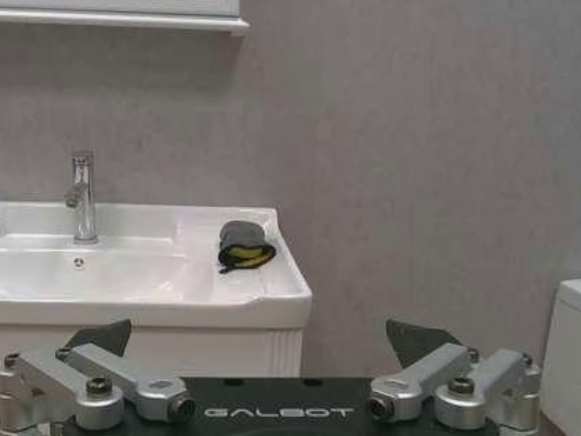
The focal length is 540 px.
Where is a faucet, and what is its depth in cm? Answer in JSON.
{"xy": [79, 199], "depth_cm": 98.2}
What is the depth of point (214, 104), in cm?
112.4
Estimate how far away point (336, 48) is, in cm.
111.2
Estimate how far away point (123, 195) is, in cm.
115.7
